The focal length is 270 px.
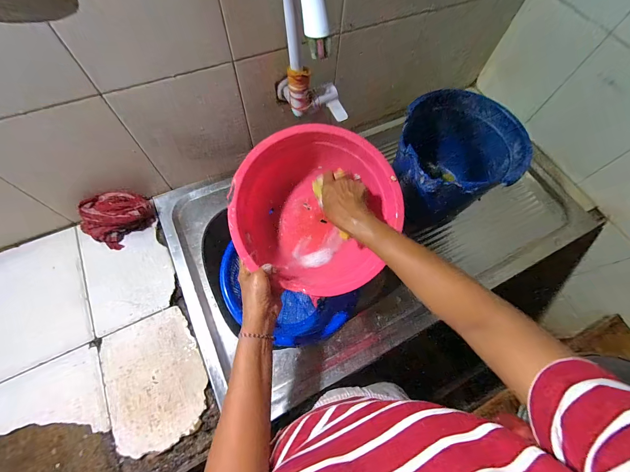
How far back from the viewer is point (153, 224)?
23.07 inches

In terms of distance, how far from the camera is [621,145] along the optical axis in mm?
638

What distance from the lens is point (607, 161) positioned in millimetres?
689

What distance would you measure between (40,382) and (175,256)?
283mm

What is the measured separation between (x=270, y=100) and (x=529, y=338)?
55.8 cm

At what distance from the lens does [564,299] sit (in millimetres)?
868

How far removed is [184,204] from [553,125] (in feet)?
3.223

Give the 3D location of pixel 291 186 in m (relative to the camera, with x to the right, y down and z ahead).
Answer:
(-0.046, -0.098, 0.530)

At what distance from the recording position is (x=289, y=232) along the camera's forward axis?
525 mm

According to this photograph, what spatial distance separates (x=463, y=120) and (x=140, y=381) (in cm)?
80.0

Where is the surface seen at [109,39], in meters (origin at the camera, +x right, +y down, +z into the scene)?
(-0.277, -0.264, 0.362)

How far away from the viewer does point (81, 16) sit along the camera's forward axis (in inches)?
13.06

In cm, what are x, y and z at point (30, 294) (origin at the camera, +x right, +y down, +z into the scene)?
(-55.7, 11.4, 52.7)

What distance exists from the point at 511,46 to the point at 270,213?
2.663ft

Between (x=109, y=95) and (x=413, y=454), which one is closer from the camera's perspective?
(x=413, y=454)

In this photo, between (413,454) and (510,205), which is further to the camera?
(510,205)

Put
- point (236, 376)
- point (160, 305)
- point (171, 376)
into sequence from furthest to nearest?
point (160, 305), point (171, 376), point (236, 376)

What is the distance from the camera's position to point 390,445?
0.738 feet

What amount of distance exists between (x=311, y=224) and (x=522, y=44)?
76.3cm

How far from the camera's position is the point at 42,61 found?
34.9 cm

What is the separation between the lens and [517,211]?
699mm

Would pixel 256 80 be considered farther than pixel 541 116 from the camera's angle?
No

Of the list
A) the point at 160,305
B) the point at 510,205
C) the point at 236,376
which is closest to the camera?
the point at 236,376
